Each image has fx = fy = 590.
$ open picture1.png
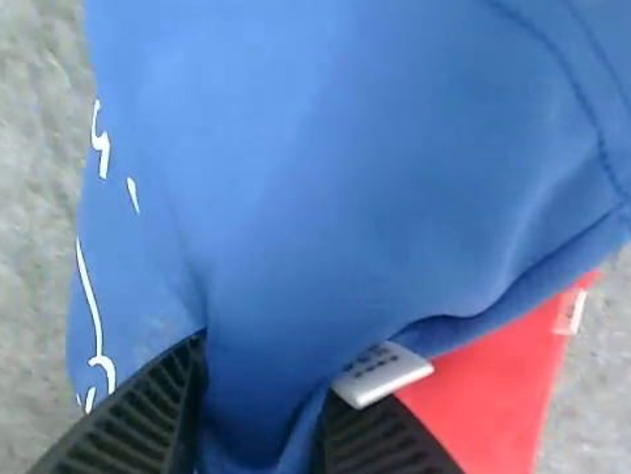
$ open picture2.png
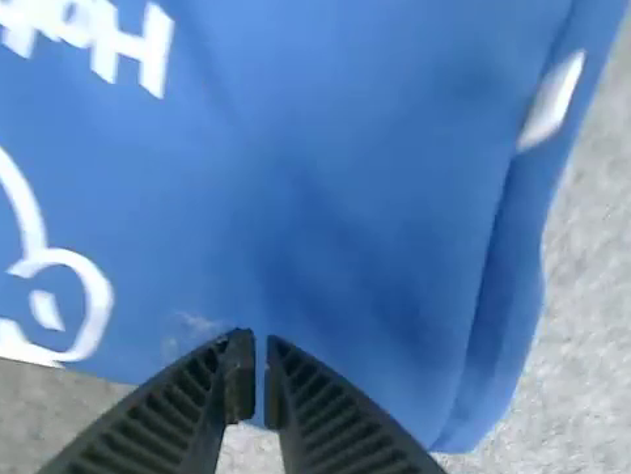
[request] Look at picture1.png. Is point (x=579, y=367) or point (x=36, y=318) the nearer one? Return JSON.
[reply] {"result": "point (x=36, y=318)"}
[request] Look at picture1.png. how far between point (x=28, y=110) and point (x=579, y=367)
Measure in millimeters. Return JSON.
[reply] {"result_mm": 296}
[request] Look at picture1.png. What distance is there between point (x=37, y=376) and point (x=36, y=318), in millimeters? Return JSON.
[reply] {"result_mm": 26}
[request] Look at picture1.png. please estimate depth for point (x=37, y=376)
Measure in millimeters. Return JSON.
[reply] {"result_mm": 255}
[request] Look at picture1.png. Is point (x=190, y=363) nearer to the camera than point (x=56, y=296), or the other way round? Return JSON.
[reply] {"result": "point (x=190, y=363)"}
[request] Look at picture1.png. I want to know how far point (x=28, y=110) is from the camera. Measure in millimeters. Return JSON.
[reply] {"result_mm": 238}
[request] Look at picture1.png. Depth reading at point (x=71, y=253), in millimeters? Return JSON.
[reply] {"result_mm": 250}
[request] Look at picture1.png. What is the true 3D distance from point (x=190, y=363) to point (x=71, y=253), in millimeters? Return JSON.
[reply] {"result_mm": 155}
